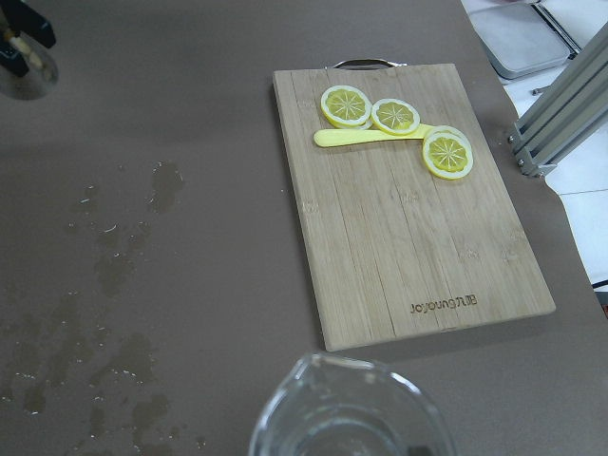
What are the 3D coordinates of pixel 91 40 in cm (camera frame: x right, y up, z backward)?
(-25.6, 22.4, -52.6)

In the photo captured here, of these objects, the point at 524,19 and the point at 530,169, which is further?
the point at 524,19

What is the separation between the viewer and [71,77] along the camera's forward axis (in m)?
0.500

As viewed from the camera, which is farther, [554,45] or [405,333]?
[554,45]

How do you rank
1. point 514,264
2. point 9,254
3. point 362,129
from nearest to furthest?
point 9,254 → point 514,264 → point 362,129

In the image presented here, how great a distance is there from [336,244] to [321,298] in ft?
0.190

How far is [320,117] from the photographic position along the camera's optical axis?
502 mm

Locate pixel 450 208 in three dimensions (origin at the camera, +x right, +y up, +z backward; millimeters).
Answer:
(157, 20, -474)

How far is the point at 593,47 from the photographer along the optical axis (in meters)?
0.415

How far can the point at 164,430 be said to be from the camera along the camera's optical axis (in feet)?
1.193

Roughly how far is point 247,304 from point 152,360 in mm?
96

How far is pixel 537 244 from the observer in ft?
1.582

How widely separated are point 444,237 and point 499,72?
407mm

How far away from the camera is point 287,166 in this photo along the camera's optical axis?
48.9 centimetres

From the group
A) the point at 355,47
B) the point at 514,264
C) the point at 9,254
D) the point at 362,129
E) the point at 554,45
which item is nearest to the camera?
the point at 9,254

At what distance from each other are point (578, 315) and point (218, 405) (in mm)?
375

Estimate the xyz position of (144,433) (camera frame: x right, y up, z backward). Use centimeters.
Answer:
(-13.2, -17.0, -36.1)

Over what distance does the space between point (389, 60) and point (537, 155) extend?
0.221 m

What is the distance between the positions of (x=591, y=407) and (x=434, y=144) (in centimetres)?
30.5

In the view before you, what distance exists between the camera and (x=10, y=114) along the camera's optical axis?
1.537ft

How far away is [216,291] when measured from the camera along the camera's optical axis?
1.374ft

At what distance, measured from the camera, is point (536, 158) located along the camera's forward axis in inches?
19.75

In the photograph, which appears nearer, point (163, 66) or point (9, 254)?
point (9, 254)
